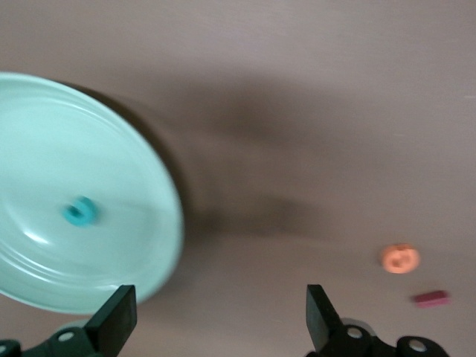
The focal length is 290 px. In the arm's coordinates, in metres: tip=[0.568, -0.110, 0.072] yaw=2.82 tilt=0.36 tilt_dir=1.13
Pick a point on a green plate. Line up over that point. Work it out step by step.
Green plate: pixel (91, 219)
Spot straight below the gripper: (231, 216)
Offset right in the image ~ -0.113 m
Offset up in the image ~ 0.001 m
Image right, in the arm's axes = (cos(yaw), sin(yaw)) = (cos(2.82), sin(2.82)) = (-0.949, 0.316)
Image up, in the arm's axes = (-sin(yaw), cos(yaw)) = (-0.316, -0.949)
Move = offset right * image right + offset up * image up = -0.113 * (-0.949, 0.316) + 0.001 * (-0.316, -0.949) = (0.107, -0.037) m
Target = tip + move = (0.568, -0.110) + (0.107, -0.037) = (0.675, -0.147) m
Length of the move = sqrt(0.107**2 + (-0.037)**2) = 0.113 m
Lined up before the move (within 0.02 m)? 0.113 >= 0.02, so no
